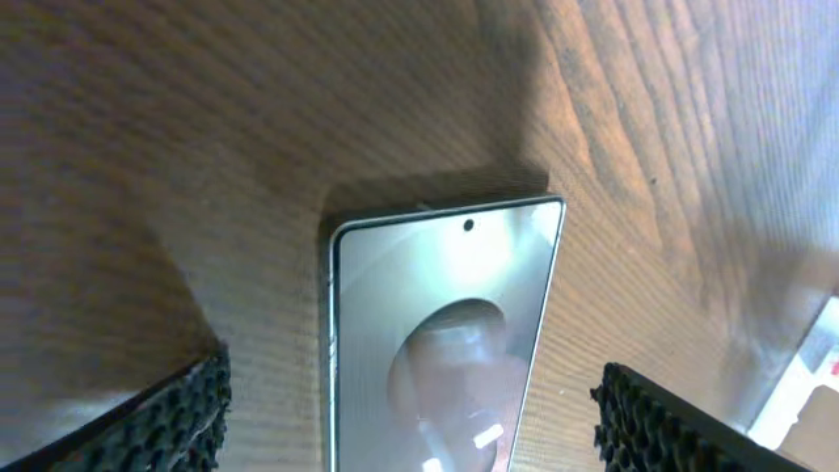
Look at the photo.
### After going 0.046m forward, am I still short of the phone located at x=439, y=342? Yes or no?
no

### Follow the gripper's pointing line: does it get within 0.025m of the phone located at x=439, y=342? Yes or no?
yes

